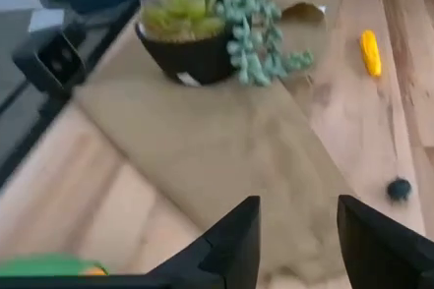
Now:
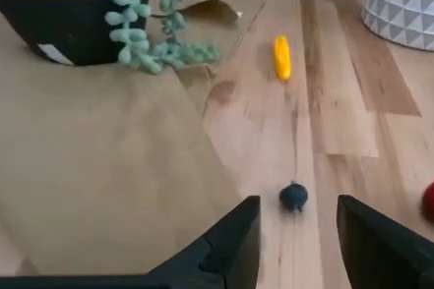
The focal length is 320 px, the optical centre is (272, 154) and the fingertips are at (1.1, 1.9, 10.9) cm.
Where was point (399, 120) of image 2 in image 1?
out of view
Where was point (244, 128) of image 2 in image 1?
[346, 128]
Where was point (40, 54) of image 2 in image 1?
[178, 81]
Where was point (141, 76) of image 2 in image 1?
[255, 89]
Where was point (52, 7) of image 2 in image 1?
[188, 47]
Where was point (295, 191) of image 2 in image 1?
[399, 184]
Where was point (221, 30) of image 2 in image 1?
[309, 28]
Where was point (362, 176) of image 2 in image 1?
out of view
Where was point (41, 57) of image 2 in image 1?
[178, 83]
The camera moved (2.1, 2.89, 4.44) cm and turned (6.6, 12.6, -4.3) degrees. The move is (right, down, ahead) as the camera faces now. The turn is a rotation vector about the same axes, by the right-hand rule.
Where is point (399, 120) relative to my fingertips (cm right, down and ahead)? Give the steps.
Match in image 1: out of view, so can't triangulate
Depth ≈ 23.4 cm
Right of the camera = (x − centre x) × depth / focal length = (399 − 272) × 23.4 / 320 = 9.3 cm
Down from the camera = (y − centre y) × depth / focal length = (120 − 154) × 23.4 / 320 = -2.5 cm
Offset = (right, down, depth) − fingertips = (9.3, -2.5, 23.4) − (1.1, 1.9, 10.9) = (8.2, -4.4, 12.5) cm
Would closing now pinch that exact spot? no
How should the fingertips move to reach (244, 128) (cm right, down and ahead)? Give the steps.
Match in image 1: (346, 128)
Lens distortion: small
With the camera's turn undone = (346, 128) rotated by (-6.6, -12.6, 4.3) degrees = (275, 168)
Disparity in y = 168 − 128 = 40 px
Pixels from centre = 168 − 154 = 14 px
Depth = (focal length × move down − pixels from centre × move ahead) / disparity = (320 × 2.89 − 14 × 4.44) / 40 = (924.8 − 62.16) / 40 = 862.64 / 40 = 21.6 cm
Right of the camera = (x − centre x) × depth / focal length = (244 − 272) × 21.6 / 320 = -1.9 cm
Down from the camera = (y − centre y) × depth / focal length = (128 − 154) × 21.6 / 320 = -1.8 cm
Offset = (right, down, depth) − fingertips = (-1.9, -1.8, 21.6) − (1.1, 1.9, 10.9) = (-3.0, -3.7, 10.7) cm
Would closing now pinch that exact spot? no
